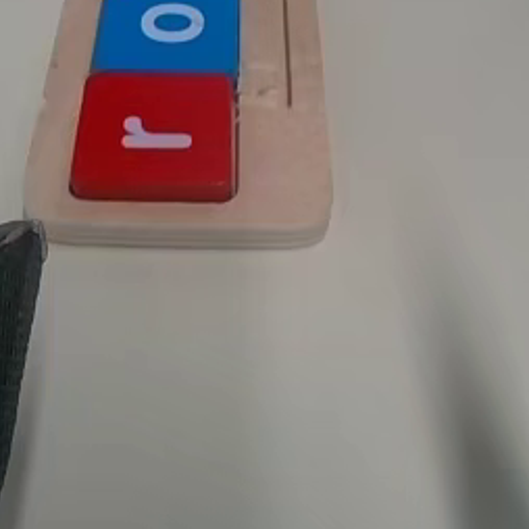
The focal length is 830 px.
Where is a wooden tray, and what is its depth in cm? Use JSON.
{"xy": [280, 209], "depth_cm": 18.0}
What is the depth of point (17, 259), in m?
0.095
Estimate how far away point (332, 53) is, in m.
0.222
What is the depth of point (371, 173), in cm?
19.5
